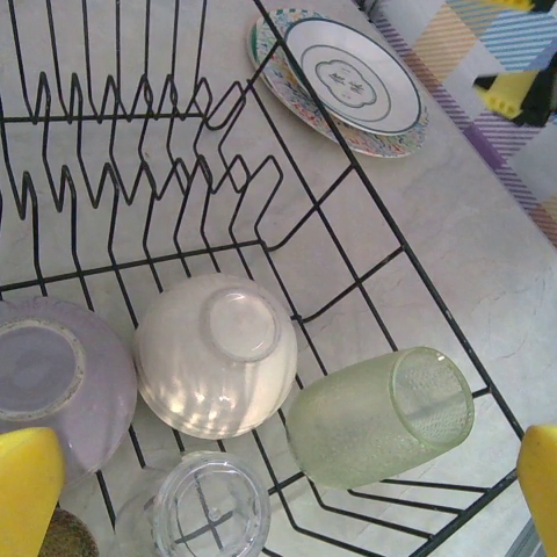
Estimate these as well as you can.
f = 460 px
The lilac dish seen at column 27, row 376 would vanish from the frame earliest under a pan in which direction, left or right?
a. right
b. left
a. right
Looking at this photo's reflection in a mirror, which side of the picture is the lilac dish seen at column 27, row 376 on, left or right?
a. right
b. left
a. right
